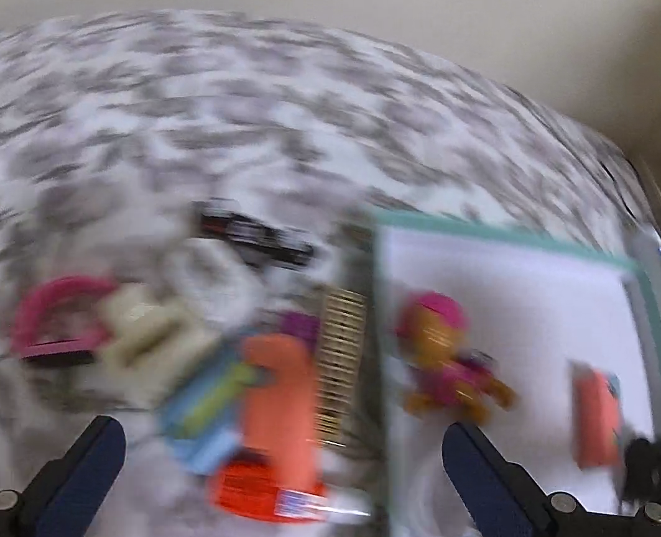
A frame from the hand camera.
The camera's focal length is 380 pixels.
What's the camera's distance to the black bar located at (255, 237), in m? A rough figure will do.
That's 0.20m.
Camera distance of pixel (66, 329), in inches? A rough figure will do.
Roughly 7in from the viewpoint.
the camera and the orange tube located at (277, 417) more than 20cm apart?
nope
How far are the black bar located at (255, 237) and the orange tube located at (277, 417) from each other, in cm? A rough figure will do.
The distance is about 9cm.
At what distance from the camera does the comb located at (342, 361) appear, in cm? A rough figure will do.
About 19cm.
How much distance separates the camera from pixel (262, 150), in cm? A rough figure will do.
27cm, roughly.
